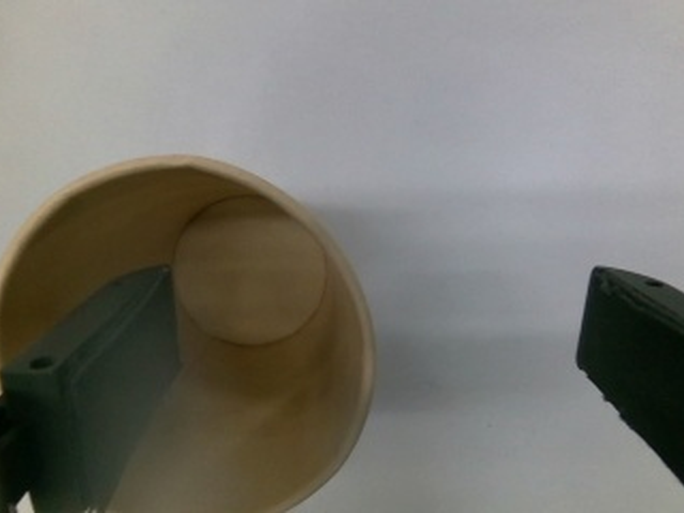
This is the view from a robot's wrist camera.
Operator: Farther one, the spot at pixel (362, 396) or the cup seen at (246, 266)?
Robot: cup seen at (246, 266)
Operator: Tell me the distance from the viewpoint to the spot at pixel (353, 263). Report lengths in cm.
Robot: 17
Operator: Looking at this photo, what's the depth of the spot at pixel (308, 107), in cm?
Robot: 16
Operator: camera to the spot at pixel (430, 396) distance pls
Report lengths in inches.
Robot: 7
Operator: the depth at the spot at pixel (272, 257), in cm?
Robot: 16
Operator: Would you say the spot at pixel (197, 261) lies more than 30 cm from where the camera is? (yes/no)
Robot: No.
